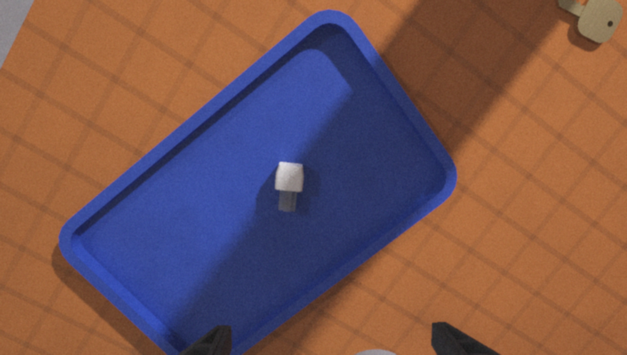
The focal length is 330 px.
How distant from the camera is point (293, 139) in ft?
0.748

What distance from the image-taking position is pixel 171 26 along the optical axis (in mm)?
212

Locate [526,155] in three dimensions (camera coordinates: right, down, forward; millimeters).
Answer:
(157, -16, 243)

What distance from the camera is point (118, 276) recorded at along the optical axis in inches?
9.48

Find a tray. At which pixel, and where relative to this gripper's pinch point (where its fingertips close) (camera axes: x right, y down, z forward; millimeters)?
[220,198], offset (-73, -46, 106)

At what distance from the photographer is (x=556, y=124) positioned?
0.786 feet

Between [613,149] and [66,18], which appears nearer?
[66,18]

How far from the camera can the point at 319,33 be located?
21.5 centimetres

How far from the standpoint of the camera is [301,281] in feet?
0.819

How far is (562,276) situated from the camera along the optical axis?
0.870 feet

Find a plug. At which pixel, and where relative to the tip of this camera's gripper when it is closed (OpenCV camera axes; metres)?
[288,184], offset (-0.024, -0.056, 0.092)

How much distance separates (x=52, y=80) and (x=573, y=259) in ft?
1.317

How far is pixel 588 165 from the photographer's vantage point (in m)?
0.247

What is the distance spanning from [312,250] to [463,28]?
0.187m

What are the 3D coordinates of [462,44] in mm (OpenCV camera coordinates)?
(102, -91, 225)

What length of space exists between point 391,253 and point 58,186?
9.58 inches

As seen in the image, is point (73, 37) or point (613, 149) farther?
point (613, 149)

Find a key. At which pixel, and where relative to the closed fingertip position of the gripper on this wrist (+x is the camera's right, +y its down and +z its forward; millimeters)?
(593, 18), offset (182, -168, 95)

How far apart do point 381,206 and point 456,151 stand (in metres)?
0.067
